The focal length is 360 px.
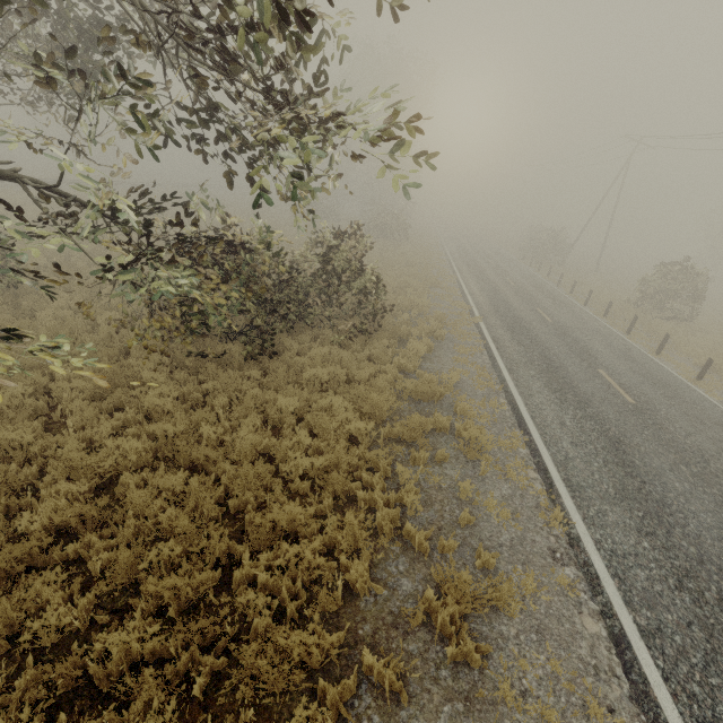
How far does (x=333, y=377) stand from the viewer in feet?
33.7

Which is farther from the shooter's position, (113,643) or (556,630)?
(556,630)

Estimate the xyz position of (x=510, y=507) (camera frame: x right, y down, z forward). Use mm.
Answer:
(2766, 2724, 6730)

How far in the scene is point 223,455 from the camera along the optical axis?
6824 millimetres

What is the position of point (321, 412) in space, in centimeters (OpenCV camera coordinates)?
(-92, 118, 830)

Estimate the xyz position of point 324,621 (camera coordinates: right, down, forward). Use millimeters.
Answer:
(-476, 3376, 4688)

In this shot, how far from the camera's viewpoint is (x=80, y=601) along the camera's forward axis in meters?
4.29

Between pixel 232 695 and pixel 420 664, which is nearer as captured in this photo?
pixel 232 695

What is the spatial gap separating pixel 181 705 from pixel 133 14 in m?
11.1

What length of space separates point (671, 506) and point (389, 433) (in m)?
5.65

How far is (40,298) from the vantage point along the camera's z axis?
460 inches

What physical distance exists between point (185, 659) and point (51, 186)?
6626mm

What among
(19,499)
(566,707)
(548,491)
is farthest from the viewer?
(548,491)

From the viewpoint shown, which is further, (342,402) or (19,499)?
(342,402)

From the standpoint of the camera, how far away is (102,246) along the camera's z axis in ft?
58.0

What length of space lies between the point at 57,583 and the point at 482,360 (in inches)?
462

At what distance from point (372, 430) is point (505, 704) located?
451 centimetres

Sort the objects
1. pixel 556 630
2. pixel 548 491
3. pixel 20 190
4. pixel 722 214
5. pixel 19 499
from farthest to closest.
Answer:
1. pixel 722 214
2. pixel 20 190
3. pixel 548 491
4. pixel 19 499
5. pixel 556 630

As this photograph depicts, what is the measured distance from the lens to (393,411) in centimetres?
905

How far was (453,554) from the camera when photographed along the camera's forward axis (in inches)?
224

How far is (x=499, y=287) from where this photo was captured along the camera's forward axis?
74.7ft

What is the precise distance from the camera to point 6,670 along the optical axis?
3.84 metres
